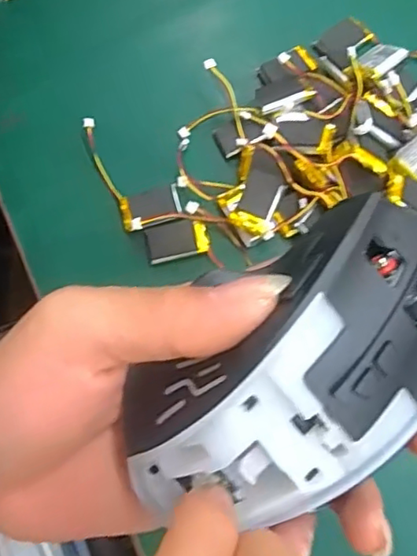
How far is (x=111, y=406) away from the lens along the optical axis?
0.583 ft

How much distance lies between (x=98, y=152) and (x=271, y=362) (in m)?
0.207

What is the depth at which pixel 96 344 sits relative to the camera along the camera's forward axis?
0.519 feet

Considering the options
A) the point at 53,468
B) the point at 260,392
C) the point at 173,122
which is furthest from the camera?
the point at 173,122

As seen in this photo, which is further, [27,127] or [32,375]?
[27,127]

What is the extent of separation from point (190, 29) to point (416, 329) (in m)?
0.255

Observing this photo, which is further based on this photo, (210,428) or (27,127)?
(27,127)

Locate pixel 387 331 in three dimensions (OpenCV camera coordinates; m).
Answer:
(0.048, 0.013, 0.159)

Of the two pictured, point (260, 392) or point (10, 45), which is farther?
point (10, 45)

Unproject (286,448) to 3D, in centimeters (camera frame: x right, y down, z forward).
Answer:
(2.1, 4.3, 16.4)

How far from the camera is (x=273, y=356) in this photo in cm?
15.1

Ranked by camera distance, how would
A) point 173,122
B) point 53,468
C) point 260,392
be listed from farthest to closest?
point 173,122
point 53,468
point 260,392

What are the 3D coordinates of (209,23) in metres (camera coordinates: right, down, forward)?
(0.001, -0.163, 0.343)

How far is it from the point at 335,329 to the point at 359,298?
1.1 cm

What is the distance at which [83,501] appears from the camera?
0.623ft

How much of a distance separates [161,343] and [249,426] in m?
0.031

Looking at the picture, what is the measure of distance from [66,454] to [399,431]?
97 mm

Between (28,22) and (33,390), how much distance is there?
0.934 ft

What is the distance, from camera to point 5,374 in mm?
164

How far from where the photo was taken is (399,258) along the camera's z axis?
0.171 m

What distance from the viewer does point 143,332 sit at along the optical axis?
156mm

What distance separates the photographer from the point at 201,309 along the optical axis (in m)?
0.155

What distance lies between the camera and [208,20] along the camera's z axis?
343 millimetres
